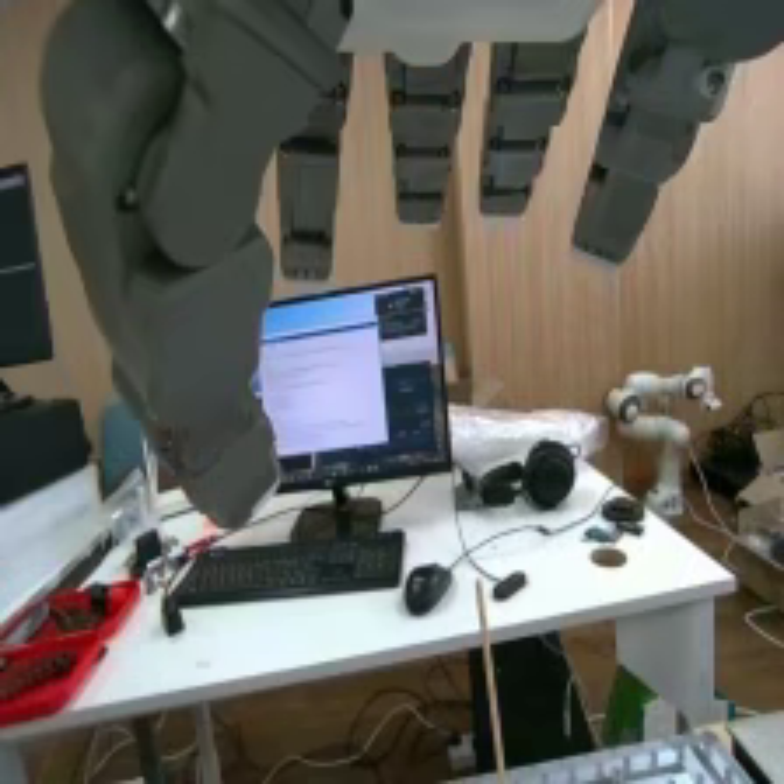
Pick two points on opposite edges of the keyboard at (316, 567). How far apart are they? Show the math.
True span: about 44.7 cm
Endpoints: (178, 581), (401, 559)
Span in the image = sqrt((401 - 178)^2 + (581 - 559)^2) = 224 px
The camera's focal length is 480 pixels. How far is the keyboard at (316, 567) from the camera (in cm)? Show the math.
Depth = focal length * true span / span in the image = 480 * 44.7 / 224 = 95.8 cm
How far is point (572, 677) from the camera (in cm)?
99.4
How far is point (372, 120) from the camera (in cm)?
269.9
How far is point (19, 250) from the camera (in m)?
1.04
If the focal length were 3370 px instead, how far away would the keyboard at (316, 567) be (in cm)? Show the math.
Depth = focal length * true span / span in the image = 3370 * 44.7 / 224 = 672.5 cm
